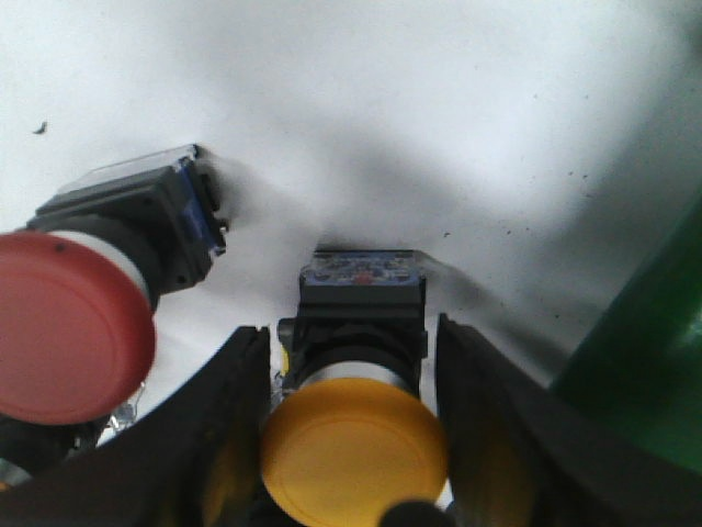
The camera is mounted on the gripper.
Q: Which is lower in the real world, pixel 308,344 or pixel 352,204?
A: pixel 352,204
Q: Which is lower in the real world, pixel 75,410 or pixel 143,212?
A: pixel 143,212
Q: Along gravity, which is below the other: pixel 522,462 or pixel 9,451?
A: pixel 9,451
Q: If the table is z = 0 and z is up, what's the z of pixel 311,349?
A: around 5.0 cm
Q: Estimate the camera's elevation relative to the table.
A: around 15.8 cm
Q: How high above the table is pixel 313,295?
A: around 3.9 cm
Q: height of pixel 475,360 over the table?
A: around 7.4 cm
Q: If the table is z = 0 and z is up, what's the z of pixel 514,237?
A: around 0.0 cm
